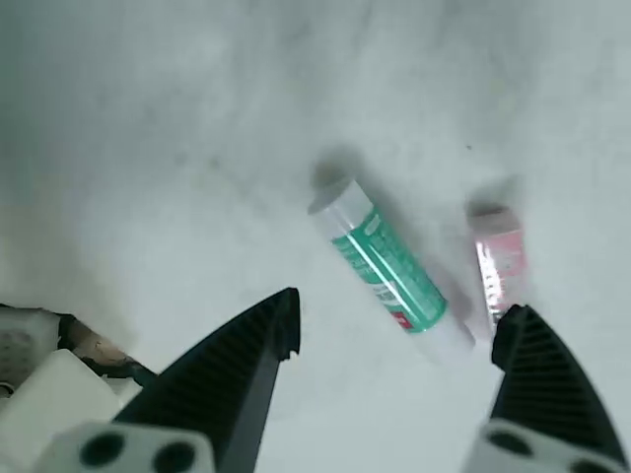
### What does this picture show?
A gripper's two black fingers reach over a pale surface where a green and white tube and a small pink item lie, with some white and dark objects in the lower left corner.

### Tell me the distance from the viewpoint to the spot at pixel column 220, row 72. Reply in plain English.
Measured from the camera, the spot at pixel column 220, row 72 is 14.8 centimetres away.

### Let me know the depth of the glue stick at column 388, row 267. Reply in plain English.
The image puts the glue stick at column 388, row 267 at a depth of 15.7 centimetres.

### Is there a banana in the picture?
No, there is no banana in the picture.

### Judging by depth only, is the spot at pixel column 144, row 150 nearer to the viewer than the spot at pixel column 330, row 371?
yes

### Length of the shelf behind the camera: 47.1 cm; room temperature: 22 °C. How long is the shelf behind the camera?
The shelf behind the camera is 47.1 cm long.

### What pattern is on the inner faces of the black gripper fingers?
Parallel ridges

### Is the spot at pixel column 529, row 384 nearer the camera than the spot at pixel column 326, row 281 is?
yes

